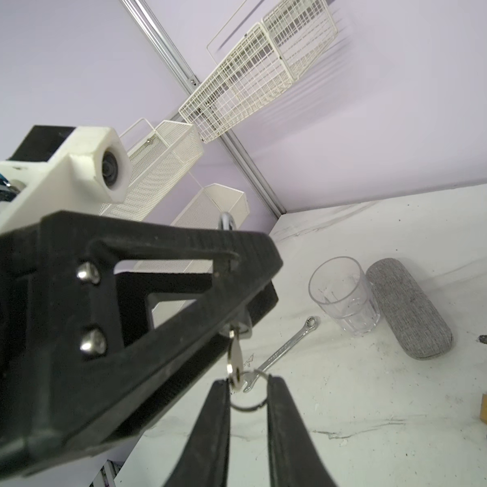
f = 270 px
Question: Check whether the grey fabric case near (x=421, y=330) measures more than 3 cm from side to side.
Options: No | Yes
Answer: Yes

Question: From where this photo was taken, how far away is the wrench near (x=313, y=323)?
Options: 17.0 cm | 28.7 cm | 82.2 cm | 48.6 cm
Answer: 48.6 cm

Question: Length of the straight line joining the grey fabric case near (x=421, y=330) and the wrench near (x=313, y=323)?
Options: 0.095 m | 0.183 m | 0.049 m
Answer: 0.183 m

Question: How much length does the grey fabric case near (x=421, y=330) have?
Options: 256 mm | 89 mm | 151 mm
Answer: 151 mm

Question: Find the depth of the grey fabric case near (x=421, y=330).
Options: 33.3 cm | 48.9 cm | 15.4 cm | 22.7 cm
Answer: 33.3 cm

